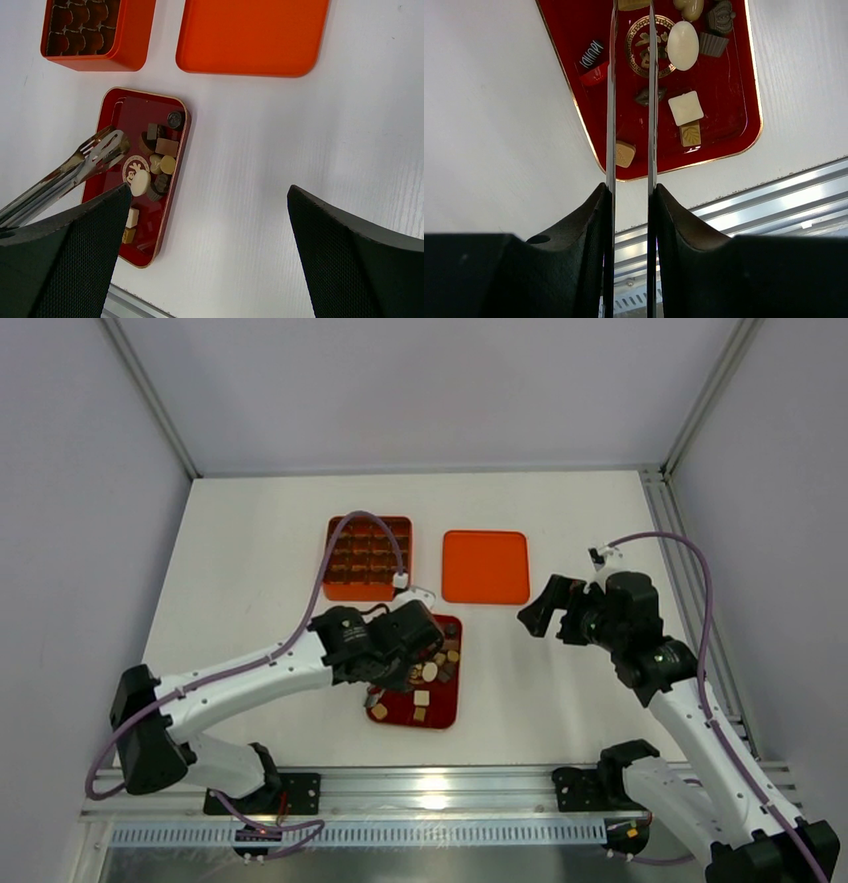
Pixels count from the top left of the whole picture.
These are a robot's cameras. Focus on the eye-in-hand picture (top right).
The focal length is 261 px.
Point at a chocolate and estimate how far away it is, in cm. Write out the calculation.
Position in the image: (682, 44)
Opposite edges: (683, 21), (683, 70)
Apparent size = 70 − 21 = 49 px
Physical size ≈ 4.0 cm
Depth = focal length × physical size ÷ apparent size = 261 × 4.0 ÷ 49 = 21.3 cm
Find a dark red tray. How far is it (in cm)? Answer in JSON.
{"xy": [567, 33], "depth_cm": 24.0}
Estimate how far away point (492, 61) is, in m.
0.26
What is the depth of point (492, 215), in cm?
33.0
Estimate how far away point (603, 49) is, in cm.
24.4
